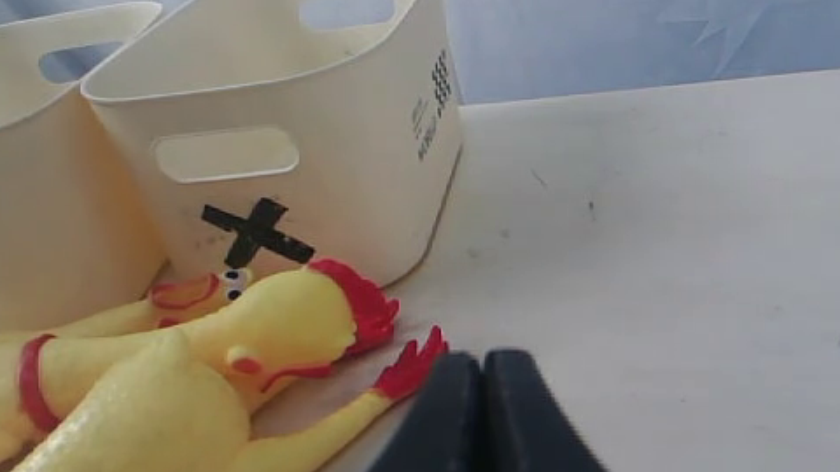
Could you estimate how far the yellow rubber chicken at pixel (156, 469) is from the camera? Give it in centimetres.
34.0 cm

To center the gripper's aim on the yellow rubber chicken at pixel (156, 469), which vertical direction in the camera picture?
down

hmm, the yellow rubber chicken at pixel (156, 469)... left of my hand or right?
left

